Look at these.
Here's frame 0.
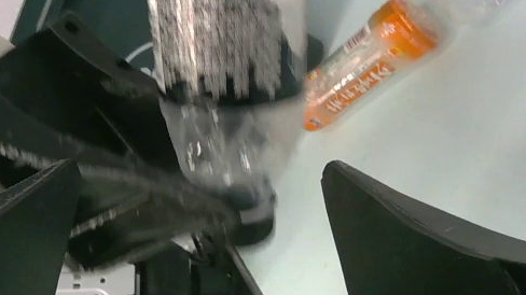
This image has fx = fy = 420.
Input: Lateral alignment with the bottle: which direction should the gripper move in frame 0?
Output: right
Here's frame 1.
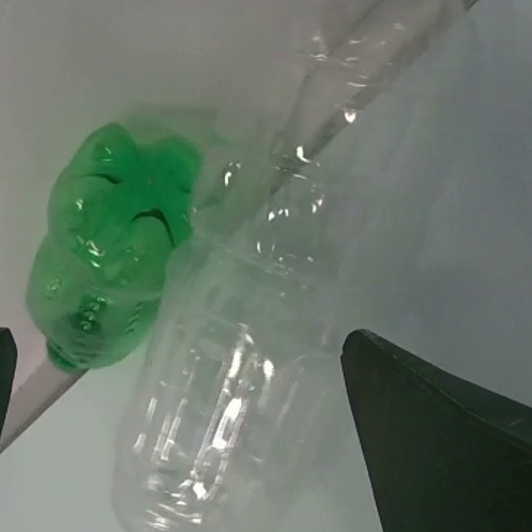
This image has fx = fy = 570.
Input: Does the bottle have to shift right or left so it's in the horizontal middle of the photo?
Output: right
